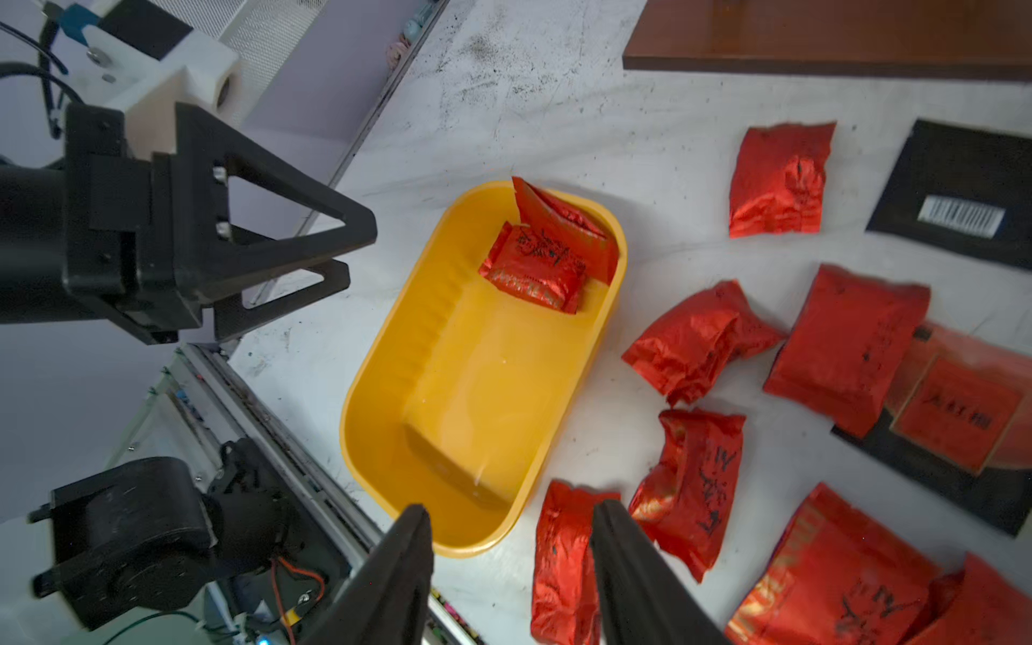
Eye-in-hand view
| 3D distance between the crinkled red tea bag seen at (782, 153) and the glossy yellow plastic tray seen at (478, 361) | 27.4 cm. |
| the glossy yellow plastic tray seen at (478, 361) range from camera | 32.6 cm. |
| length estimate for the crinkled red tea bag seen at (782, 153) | 7.9 cm. |
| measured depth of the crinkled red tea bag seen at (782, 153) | 25.5 cm. |
